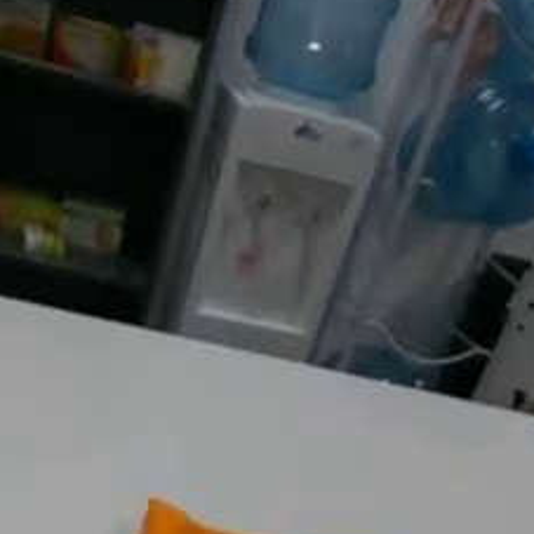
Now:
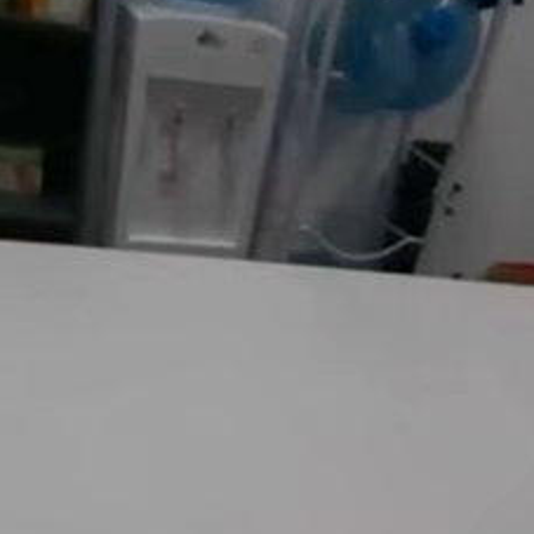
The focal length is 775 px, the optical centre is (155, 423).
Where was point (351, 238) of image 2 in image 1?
[418, 340]
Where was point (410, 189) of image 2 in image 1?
[483, 298]
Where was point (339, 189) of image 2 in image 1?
[411, 290]
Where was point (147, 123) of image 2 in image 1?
[233, 203]
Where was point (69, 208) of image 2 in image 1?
[143, 273]
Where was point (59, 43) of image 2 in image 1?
[158, 116]
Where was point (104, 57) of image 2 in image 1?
[200, 135]
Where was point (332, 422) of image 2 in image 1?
out of view
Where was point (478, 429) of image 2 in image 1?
out of view
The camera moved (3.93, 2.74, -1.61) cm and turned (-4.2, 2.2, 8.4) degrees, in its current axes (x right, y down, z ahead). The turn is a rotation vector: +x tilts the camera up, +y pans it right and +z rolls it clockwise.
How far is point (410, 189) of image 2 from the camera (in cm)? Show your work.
Same point in image 1: (483, 298)
Lens distortion: small
With the camera's turn undone = (483, 298) rotated by (4.2, -2.2, -8.4) degrees = (428, 197)
Parallax in x = 428 - 410 = 18 px
Pixels from centre = 428 - 155 = 273 px
Depth = (focal length × move right - pixels from centre × move ahead) / parallax = (775 × 3.93 - 273 × (-1.61)) / 18 = (3045.75 - (-439.53)) / 18 = 3485.28 / 18 = 193.6 cm
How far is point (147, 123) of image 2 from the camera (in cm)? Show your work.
Same point in image 1: (233, 203)
Lens distortion: small
With the camera's turn undone = (233, 203) rotated by (4.2, -2.2, -8.4) degrees = (167, 134)
Parallax in x = 167 - 147 = 20 px
Pixels from centre = 167 - 155 = 12 px
Depth = (focal length × move right - pixels from centre × move ahead) / parallax = (775 × 3.93 - 12 × (-1.61)) / 20 = (3045.75 - (-19.32)) / 20 = 3065.07 / 20 = 153.3 cm
